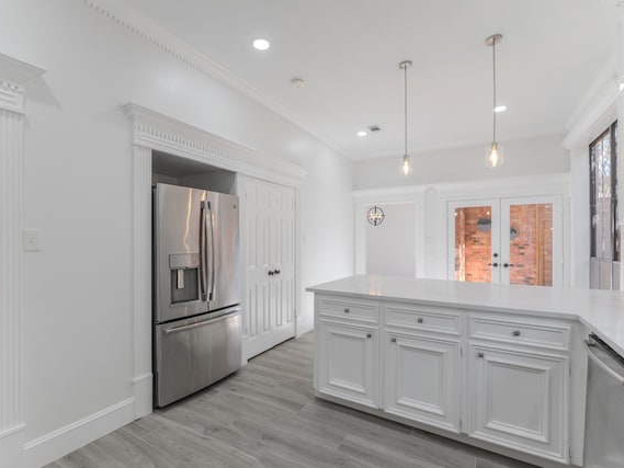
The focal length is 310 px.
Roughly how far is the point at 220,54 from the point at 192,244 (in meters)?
1.69

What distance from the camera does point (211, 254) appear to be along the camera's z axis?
277 cm

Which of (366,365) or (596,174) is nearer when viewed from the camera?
(366,365)

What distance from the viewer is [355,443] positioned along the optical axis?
2.05 meters

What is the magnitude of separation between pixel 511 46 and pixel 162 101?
9.54 ft

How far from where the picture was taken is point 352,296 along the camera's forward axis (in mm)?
2351

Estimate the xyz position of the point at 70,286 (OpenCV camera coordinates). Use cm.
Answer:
(-150, 33, 189)

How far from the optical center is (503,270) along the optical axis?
5101 millimetres

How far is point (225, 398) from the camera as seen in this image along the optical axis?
102 inches

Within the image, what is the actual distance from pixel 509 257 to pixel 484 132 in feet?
6.51

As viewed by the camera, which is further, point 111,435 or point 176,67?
point 176,67

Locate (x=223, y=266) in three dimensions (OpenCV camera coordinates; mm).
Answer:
(-840, 309, 2920)

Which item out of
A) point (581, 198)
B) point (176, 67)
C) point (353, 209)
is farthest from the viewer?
point (353, 209)

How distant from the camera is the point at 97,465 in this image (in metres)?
1.79

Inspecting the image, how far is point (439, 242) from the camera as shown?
18.2 ft

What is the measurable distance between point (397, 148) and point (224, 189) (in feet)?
11.8

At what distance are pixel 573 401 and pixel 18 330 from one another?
3047 millimetres

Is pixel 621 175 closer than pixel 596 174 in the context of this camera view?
Yes

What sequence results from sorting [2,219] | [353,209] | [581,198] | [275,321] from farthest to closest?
[353,209]
[581,198]
[275,321]
[2,219]

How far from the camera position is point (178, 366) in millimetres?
2457

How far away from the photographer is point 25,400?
1.69m

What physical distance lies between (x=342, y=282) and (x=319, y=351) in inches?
24.6

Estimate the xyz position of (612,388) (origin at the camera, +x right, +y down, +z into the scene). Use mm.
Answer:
(1263, 652, 1379)
